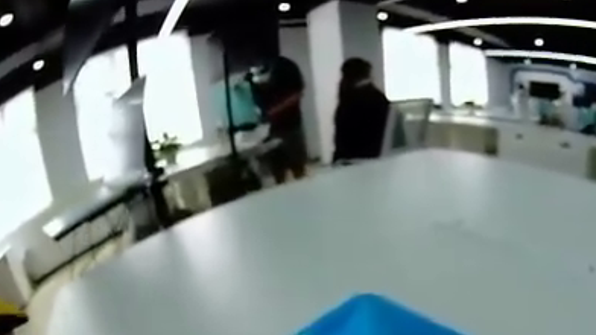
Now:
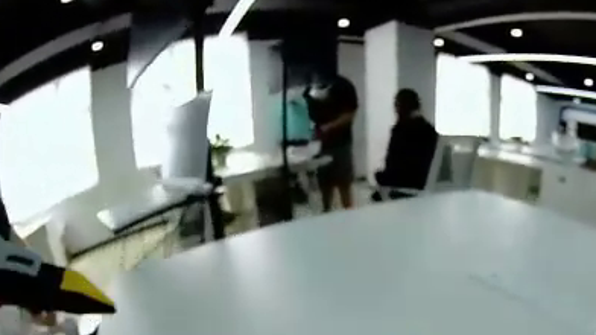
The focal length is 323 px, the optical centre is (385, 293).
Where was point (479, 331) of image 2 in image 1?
[455, 280]
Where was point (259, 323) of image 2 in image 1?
[204, 305]
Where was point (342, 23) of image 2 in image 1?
[283, 7]
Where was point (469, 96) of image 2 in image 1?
[417, 67]
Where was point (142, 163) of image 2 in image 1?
[93, 175]
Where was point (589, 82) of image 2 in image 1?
[539, 43]
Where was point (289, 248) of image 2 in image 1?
[242, 224]
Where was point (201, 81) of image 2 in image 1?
[136, 75]
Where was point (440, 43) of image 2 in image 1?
[383, 16]
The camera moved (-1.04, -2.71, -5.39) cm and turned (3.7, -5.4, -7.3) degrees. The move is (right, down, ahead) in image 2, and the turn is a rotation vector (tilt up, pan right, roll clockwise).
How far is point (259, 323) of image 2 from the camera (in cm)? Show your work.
Match in image 1: (204, 305)
Lens distortion: too large to triangulate
Estimated depth ≈ 39.1 cm
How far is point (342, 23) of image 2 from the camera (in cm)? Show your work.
Match in image 1: (283, 7)
Lens distortion: too large to triangulate
Estimated depth ≈ 288.8 cm
